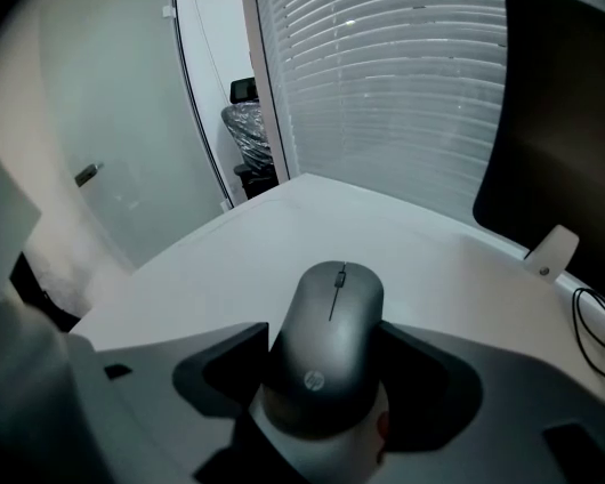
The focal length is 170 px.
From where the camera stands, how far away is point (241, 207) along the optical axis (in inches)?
11.46

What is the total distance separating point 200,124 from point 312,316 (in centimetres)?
132.8

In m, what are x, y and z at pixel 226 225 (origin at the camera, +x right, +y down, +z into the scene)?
(-0.117, -0.025, 0.256)

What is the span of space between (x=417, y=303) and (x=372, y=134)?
23.4cm

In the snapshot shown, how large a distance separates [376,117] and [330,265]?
0.749 feet

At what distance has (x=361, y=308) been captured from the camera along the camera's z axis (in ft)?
0.297

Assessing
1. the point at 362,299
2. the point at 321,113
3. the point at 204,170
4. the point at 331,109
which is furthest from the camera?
the point at 204,170

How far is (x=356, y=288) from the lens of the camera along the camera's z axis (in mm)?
98

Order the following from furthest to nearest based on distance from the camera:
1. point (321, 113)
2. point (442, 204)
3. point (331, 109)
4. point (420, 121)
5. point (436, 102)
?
point (321, 113)
point (331, 109)
point (442, 204)
point (420, 121)
point (436, 102)

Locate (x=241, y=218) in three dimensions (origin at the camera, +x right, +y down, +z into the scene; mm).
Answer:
(-95, -36, 262)

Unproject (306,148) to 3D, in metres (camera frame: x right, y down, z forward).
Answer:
(0.006, -0.204, 0.351)

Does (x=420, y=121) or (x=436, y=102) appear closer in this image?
(x=436, y=102)

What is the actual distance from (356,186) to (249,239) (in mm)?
194

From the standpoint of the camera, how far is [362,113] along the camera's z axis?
0.691 feet

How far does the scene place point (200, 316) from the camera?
5.72 inches

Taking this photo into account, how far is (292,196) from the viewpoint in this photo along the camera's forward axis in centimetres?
28.5

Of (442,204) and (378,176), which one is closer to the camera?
(442,204)

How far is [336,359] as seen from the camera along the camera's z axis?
7.1 centimetres

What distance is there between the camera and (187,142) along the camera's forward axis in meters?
0.929

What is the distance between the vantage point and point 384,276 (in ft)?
0.466

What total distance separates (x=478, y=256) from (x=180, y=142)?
4.601 feet

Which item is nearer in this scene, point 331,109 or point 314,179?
point 331,109

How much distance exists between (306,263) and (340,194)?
146mm
